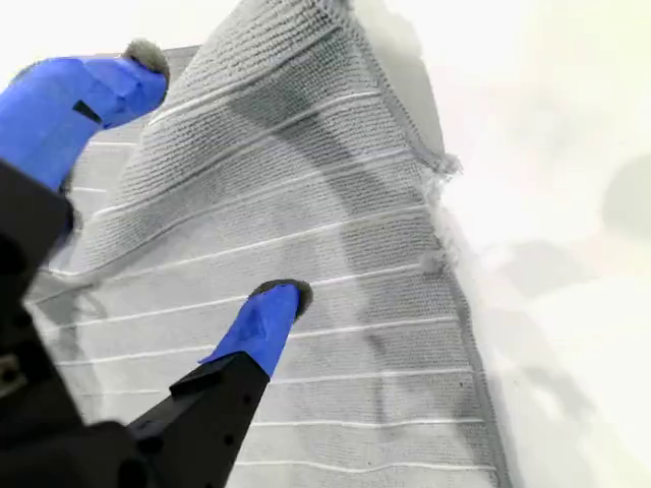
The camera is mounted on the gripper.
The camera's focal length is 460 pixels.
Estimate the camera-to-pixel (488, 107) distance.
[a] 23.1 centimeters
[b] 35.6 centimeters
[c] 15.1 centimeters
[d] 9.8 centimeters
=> [c]
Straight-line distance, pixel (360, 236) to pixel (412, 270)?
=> 2.1 centimeters
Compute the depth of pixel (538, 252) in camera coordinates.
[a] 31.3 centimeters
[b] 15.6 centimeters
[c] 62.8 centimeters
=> [b]
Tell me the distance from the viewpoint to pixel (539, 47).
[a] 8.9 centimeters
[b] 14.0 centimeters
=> [b]
